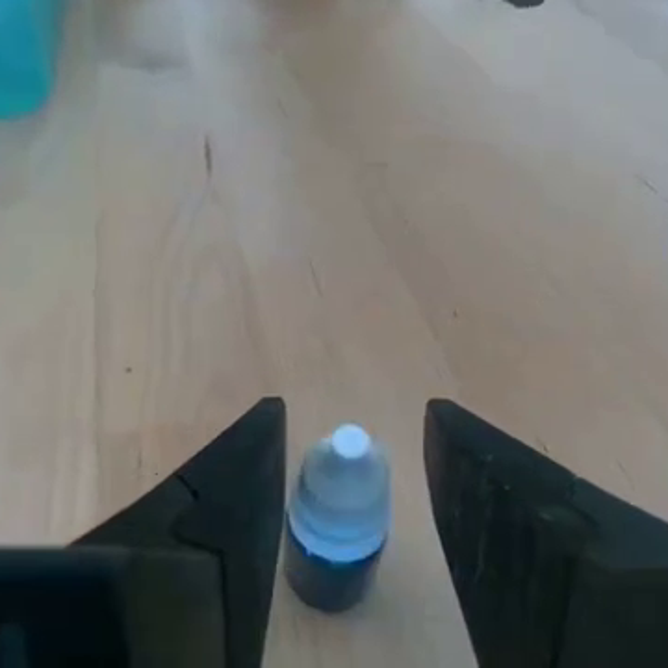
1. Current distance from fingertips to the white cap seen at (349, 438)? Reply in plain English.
Something like 1.4 centimeters.
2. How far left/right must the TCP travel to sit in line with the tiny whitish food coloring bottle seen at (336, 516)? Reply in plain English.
0.5 centimeters left.
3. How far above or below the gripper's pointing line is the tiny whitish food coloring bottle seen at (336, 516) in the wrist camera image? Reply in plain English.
0.7 centimeters down in the wrist view.
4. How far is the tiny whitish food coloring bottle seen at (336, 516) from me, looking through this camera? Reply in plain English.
That's 9.7 centimeters.
